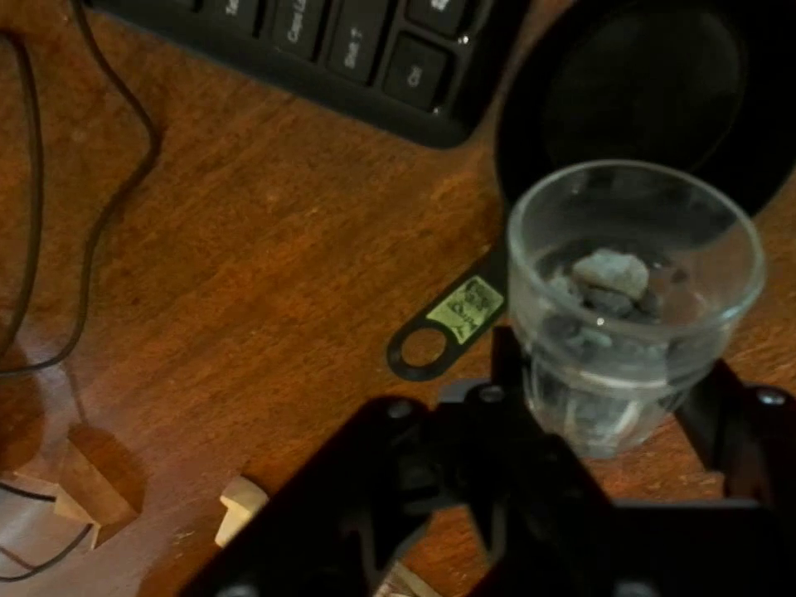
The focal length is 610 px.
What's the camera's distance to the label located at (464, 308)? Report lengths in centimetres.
21.1 centimetres, roughly.
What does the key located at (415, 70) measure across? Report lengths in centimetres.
About 1.9 centimetres, judging by the image.
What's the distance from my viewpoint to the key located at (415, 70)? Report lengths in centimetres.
19.2 centimetres, roughly.
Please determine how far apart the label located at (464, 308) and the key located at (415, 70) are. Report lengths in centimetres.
approx 7.9 centimetres
